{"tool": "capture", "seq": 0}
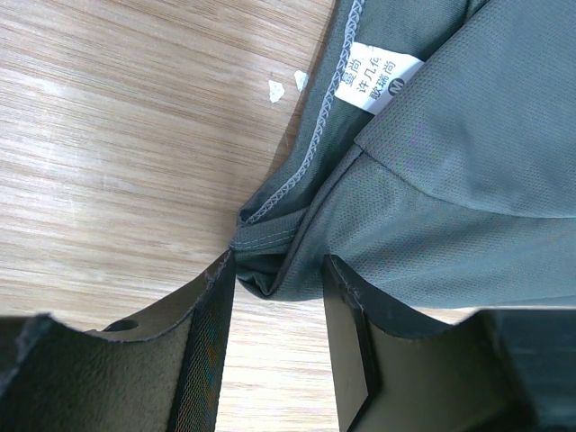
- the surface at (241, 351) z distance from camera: 18 cm
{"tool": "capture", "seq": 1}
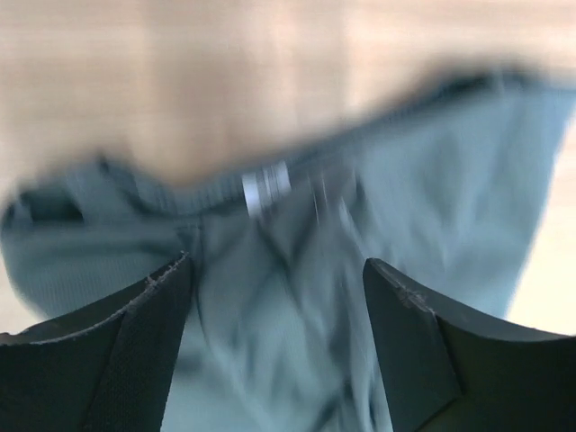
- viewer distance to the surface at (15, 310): 15 cm
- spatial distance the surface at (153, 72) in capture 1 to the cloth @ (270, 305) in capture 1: 11 cm
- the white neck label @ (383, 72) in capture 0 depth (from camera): 13 cm
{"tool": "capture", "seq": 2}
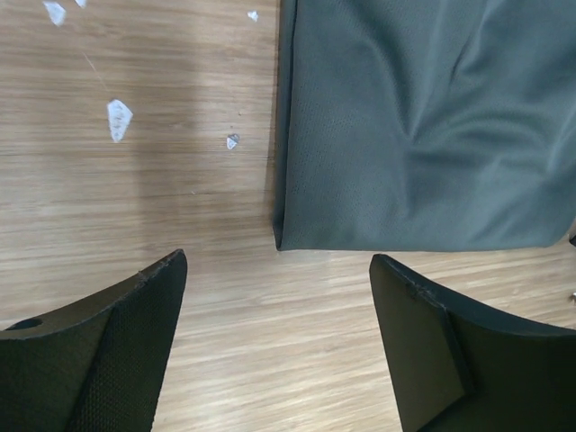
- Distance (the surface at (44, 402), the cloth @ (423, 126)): 18 cm
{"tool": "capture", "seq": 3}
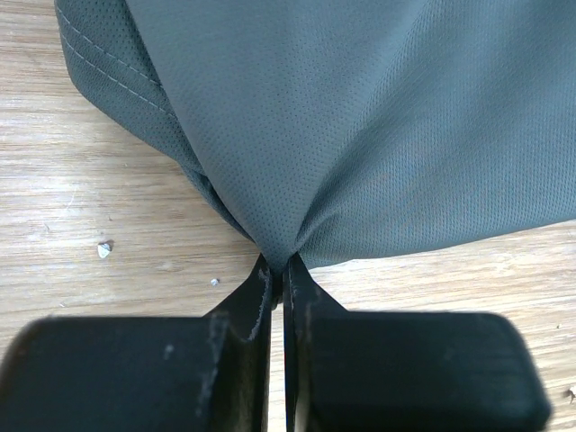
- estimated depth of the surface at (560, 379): 22 cm
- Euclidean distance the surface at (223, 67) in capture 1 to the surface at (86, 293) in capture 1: 11 cm
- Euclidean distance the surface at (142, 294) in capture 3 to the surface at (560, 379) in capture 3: 26 cm
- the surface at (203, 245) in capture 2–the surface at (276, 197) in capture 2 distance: 4 cm
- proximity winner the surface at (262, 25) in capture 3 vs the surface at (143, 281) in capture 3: the surface at (262, 25) in capture 3
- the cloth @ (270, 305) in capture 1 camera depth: 16 cm
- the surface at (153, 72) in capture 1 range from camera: 13 cm
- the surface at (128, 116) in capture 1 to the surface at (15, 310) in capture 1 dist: 10 cm
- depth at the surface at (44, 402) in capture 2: 6 cm
